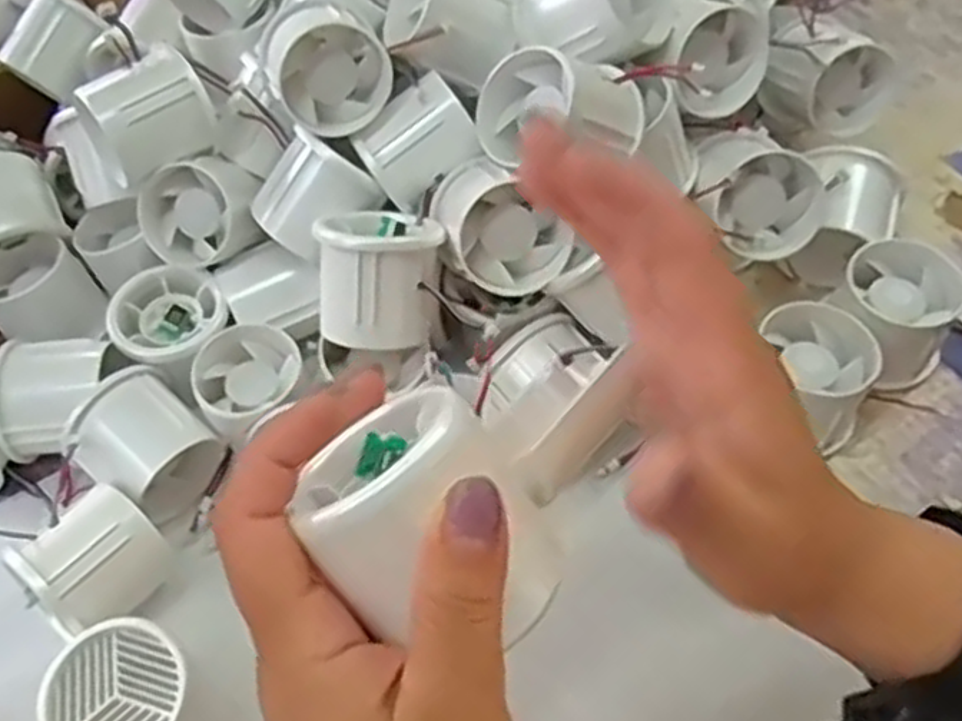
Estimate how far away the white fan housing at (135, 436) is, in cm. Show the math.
Endpoints: (82, 402), (197, 504)
Physical span ≈ 7.1 cm
Apparent span = √((197 - 82)² + (504 - 402)²) = 154 px
Focal length ≈ 930 px
Depth = focal length × physical span / apparent span = 930 × 7.1 / 154 = 42.9 cm
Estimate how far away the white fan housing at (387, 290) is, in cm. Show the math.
Endpoints: (379, 211), (379, 351)
Physical span ≈ 6.3 cm
Apparent span = 351 - 211 = 140 px
Depth = focal length × physical span / apparent span = 930 × 6.3 / 140 = 41.9 cm
